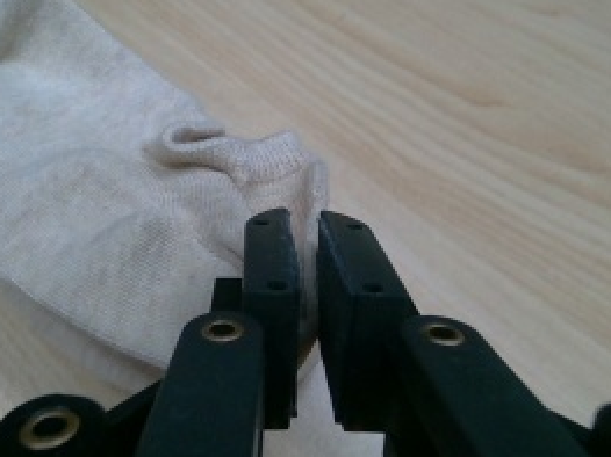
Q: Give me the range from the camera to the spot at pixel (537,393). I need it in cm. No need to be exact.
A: 15 cm
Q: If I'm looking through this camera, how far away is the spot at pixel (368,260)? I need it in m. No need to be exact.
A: 0.08 m
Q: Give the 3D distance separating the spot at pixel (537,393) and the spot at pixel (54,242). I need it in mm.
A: 138 mm
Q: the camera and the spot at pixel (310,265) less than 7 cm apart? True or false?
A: False
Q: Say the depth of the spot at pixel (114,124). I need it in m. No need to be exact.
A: 0.13 m
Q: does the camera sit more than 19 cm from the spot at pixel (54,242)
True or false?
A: False
